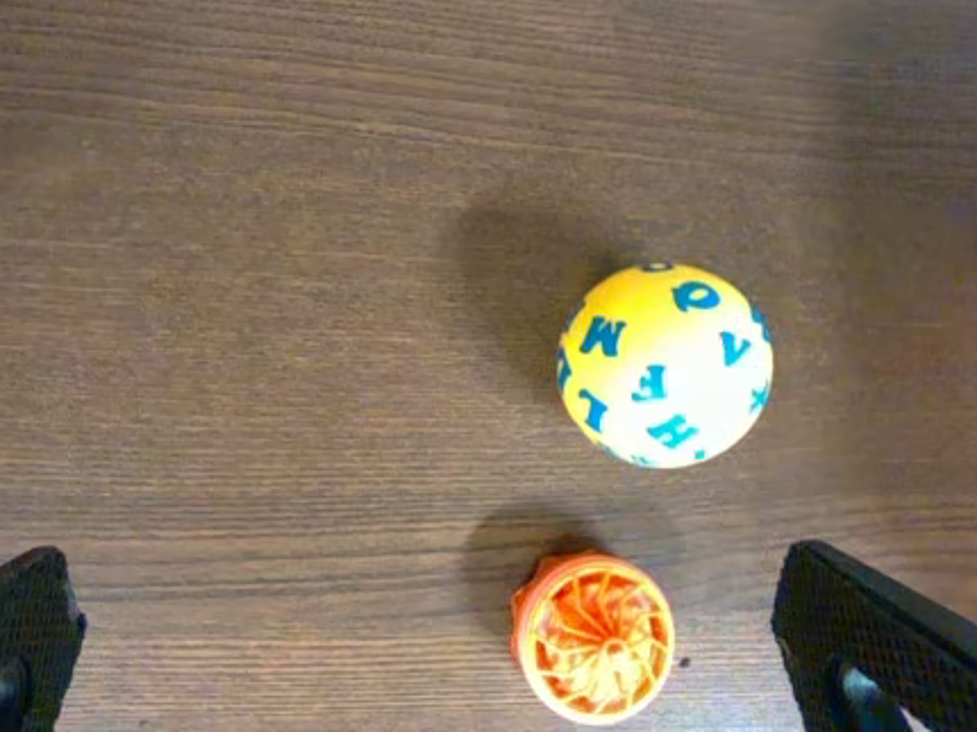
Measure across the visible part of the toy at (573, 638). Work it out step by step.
Real span ~ 5.3 cm
Opposite edges: (512, 638), (673, 638)
Span in pixels = 673 - 512 = 161 px
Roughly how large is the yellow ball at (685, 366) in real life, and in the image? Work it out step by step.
Real span ~ 6.3 cm
Opposite edges: (557, 366), (771, 366)
Span in pixels = 771 - 557 = 214 px
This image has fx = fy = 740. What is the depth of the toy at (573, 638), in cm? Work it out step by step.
Distance from the camera = focal length * real span / span in pixels = 740 * 5.3 / 161 = 24.4 cm
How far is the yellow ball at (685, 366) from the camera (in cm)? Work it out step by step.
Distance from the camera = focal length * real span / span in pixels = 740 * 6.3 / 214 = 21.8 cm
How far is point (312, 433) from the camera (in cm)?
25.7
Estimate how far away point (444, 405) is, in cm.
26.4
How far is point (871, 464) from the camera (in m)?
0.28
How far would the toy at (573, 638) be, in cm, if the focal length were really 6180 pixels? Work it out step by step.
Distance from the camera = focal length * real span / span in pixels = 6180 * 5.3 / 161 = 203.4 cm
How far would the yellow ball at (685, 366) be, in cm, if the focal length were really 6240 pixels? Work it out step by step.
Distance from the camera = focal length * real span / span in pixels = 6240 * 6.3 / 214 = 183.7 cm
